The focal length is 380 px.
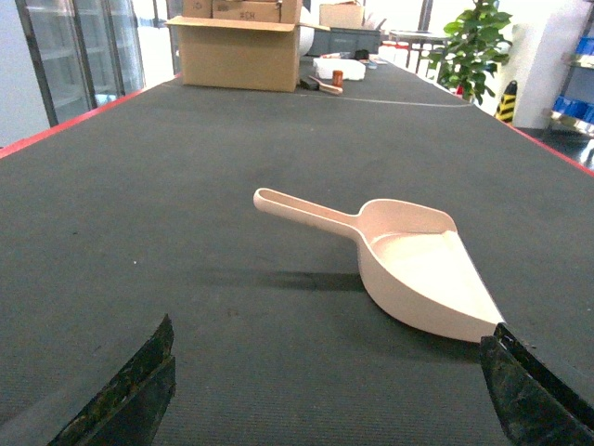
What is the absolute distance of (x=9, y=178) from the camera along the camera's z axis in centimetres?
66.1

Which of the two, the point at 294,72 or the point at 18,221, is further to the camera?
the point at 294,72

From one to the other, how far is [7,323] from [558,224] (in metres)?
0.737

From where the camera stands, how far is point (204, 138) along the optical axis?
954 mm

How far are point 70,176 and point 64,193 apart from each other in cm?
8.5

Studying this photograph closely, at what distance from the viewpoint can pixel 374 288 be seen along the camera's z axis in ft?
1.317

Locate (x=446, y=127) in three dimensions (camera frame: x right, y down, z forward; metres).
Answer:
(0.426, -0.313, 1.129)

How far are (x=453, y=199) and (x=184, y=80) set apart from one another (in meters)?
1.312

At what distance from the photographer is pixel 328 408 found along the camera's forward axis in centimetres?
30.1

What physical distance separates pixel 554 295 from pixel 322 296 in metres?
0.271

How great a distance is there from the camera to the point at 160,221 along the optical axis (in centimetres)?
55.1

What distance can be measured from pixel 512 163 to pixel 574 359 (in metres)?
0.619

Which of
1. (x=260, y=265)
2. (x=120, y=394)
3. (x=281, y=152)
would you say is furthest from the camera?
(x=281, y=152)

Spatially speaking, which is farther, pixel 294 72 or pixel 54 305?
pixel 294 72

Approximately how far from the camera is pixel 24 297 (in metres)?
0.392

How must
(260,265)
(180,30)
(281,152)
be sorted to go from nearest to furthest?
(260,265)
(281,152)
(180,30)

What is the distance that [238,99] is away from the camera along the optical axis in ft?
4.763

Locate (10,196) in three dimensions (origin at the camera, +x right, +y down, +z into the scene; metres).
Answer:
(-0.477, -0.055, 0.598)

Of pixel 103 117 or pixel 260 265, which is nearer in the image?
pixel 260 265

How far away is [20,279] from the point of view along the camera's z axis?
41.9 cm

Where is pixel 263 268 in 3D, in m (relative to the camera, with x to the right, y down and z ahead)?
(-0.052, 0.047, 0.458)

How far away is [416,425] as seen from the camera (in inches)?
11.53

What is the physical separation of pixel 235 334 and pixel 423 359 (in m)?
0.180
